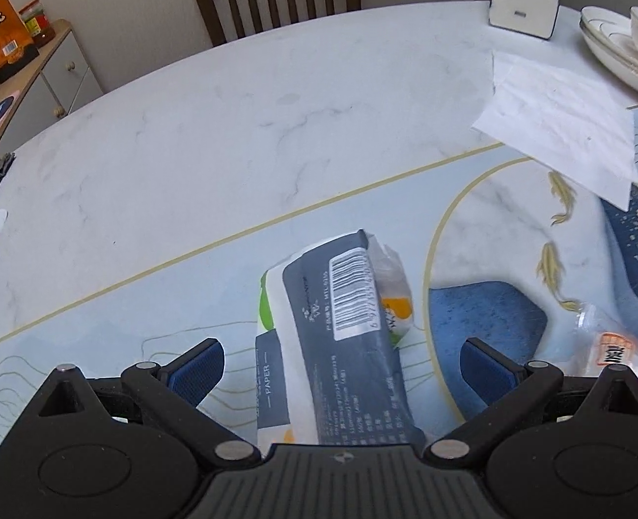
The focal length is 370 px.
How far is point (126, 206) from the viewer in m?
0.270

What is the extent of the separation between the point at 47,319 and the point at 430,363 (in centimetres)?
27.2

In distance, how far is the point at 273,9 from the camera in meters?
0.878

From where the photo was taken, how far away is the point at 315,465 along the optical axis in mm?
56

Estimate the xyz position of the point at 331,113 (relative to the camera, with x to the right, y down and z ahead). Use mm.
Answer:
(9, -122, 291)

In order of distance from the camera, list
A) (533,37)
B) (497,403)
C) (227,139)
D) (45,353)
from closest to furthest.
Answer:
(497,403) → (45,353) → (227,139) → (533,37)

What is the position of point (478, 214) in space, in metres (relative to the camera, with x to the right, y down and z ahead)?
(0.102, -0.029, 0.220)

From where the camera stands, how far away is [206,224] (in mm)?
246

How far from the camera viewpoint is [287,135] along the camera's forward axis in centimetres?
28.4

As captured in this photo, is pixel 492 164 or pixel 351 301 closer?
pixel 351 301

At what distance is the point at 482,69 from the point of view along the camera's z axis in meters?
0.308

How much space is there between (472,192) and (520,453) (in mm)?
207

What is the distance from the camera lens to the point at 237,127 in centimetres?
29.9

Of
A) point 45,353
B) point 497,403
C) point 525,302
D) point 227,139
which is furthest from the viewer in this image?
point 227,139

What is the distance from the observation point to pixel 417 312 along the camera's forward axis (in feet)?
0.634

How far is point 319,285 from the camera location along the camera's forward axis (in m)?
0.144

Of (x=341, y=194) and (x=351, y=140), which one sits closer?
(x=341, y=194)

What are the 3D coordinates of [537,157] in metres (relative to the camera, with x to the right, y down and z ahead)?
(0.166, -0.078, 0.239)

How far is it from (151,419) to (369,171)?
0.708ft

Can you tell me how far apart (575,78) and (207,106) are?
39.0 cm

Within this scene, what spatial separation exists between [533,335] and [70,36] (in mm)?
1136

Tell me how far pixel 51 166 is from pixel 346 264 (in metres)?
0.389
